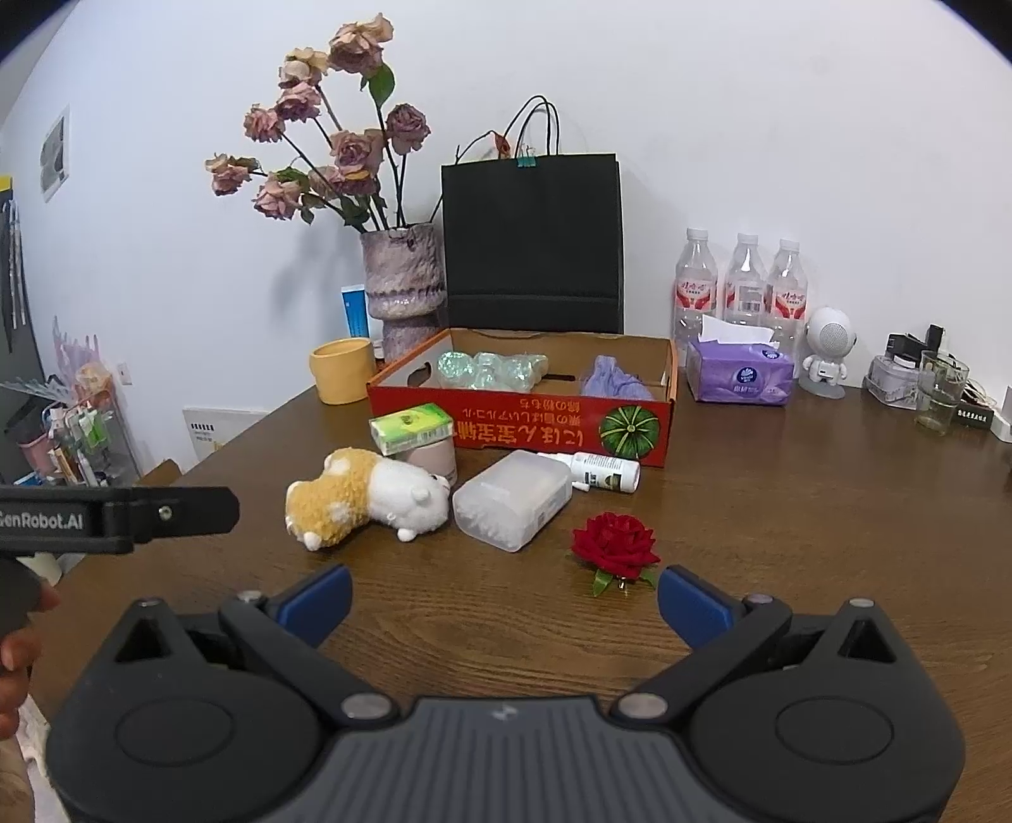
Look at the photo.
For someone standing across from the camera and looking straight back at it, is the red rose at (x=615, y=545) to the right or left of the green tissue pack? left
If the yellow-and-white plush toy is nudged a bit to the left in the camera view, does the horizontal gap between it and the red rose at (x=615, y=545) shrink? no
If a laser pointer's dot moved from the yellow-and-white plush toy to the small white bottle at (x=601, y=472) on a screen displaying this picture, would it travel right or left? right
